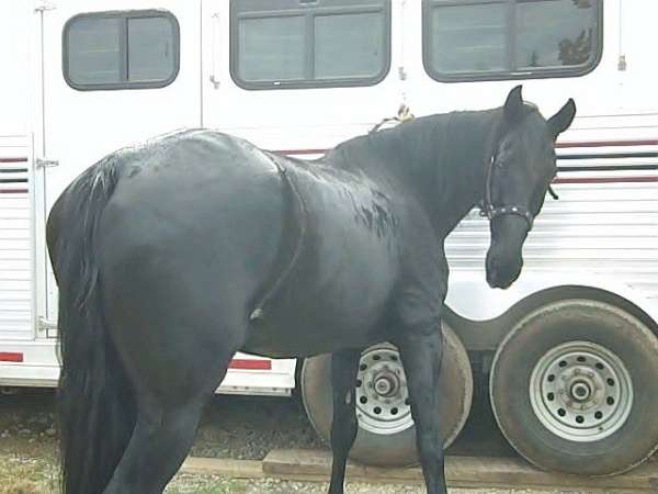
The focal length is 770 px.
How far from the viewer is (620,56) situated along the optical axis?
413 centimetres

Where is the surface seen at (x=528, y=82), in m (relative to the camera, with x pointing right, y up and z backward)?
(1.09, 0.90, -4.23)

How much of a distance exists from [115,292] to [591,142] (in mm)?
2874

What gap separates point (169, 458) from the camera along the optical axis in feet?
7.39

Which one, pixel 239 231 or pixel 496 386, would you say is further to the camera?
pixel 496 386

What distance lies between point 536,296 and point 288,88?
1.84m

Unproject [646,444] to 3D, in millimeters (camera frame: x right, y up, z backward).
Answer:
(1711, -1061, -4152)

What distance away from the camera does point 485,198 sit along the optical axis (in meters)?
3.16

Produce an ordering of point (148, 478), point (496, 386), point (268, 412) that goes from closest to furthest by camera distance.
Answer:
point (148, 478), point (496, 386), point (268, 412)

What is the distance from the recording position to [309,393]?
4480 millimetres

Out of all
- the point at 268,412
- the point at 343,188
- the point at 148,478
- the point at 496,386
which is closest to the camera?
the point at 148,478

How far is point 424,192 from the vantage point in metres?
3.22

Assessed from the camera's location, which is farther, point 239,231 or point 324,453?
point 324,453

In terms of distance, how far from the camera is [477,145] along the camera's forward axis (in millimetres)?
3186

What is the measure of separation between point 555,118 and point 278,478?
2609mm

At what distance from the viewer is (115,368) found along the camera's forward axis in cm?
238

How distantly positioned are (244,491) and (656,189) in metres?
2.77

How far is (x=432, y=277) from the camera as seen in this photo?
9.97 ft

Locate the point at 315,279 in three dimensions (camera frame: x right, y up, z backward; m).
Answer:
(-0.05, -0.11, -2.53)

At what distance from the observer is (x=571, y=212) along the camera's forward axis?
420 cm

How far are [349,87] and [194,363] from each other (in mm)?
2537

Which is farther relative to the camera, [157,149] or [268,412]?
[268,412]

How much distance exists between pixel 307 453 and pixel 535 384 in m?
1.41
